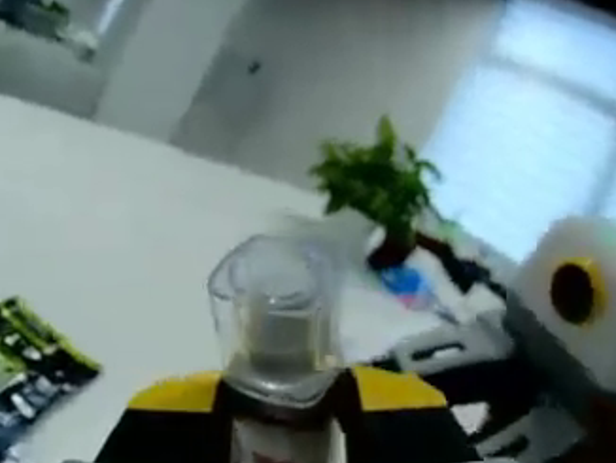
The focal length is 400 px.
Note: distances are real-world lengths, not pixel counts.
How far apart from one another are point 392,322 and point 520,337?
669 mm

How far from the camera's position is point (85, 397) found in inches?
10.63

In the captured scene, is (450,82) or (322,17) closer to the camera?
(450,82)

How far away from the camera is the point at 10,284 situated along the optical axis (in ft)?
1.049

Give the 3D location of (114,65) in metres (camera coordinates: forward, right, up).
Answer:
(2.280, -1.278, 1.097)

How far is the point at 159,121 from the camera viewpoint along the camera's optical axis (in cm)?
277.2

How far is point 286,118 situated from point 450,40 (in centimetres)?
135.1

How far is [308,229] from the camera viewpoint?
3.856 feet

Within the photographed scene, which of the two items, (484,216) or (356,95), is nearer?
(484,216)

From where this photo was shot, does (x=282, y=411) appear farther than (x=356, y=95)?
No

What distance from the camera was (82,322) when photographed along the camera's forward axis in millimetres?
345

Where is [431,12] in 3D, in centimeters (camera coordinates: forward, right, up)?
(248.1, 92.4, 154.4)

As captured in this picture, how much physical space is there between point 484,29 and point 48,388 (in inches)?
113.65

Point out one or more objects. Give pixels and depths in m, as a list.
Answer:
- bottle (276, 369): 0.100 m

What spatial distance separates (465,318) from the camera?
1.056 meters

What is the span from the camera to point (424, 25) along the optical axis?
250.1 centimetres

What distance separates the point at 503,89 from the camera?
2204 millimetres

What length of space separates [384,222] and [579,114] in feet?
6.023
